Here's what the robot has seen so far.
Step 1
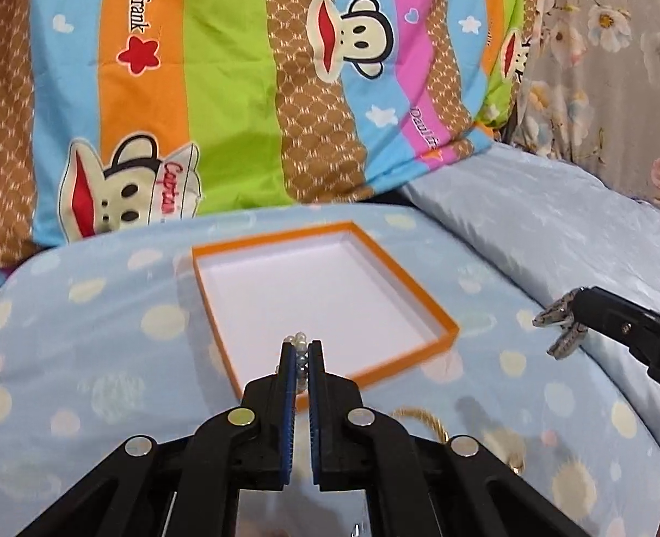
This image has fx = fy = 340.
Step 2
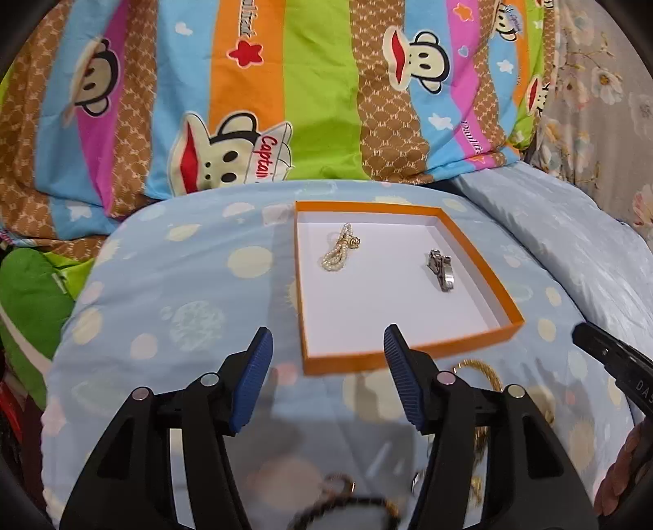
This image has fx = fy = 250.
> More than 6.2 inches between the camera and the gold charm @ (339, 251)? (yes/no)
yes
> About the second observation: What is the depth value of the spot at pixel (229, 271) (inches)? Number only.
9.5
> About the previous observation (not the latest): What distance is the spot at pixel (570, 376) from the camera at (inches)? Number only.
11.8
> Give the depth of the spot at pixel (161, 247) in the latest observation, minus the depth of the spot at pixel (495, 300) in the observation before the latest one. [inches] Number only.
-5.4
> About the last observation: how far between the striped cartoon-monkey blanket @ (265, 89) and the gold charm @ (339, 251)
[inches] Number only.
12.9
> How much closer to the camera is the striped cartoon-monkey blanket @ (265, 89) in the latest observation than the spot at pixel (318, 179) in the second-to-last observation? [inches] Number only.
6.5
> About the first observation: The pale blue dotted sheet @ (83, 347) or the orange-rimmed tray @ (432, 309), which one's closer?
pale blue dotted sheet
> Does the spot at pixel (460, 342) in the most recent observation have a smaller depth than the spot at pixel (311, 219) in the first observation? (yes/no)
yes
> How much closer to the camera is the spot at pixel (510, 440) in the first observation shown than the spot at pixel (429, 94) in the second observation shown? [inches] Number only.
8.8
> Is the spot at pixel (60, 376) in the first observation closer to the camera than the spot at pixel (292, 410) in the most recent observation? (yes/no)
no
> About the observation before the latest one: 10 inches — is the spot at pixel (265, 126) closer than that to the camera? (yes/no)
no
